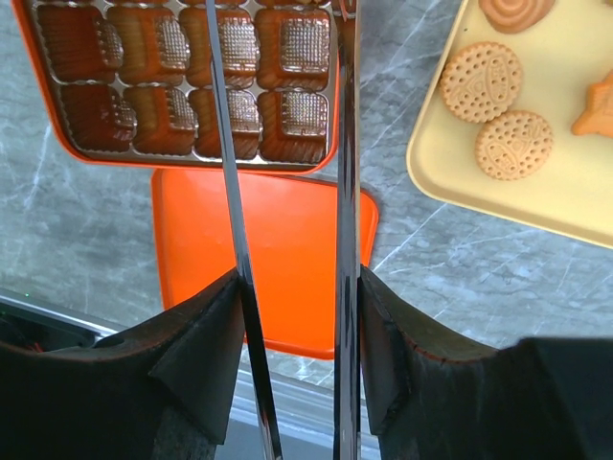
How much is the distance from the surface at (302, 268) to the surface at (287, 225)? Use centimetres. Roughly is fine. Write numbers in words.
Four centimetres.
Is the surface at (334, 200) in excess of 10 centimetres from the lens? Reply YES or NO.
YES.
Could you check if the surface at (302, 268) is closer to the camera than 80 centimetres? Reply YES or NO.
YES.
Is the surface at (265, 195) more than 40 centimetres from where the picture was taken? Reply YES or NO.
NO.
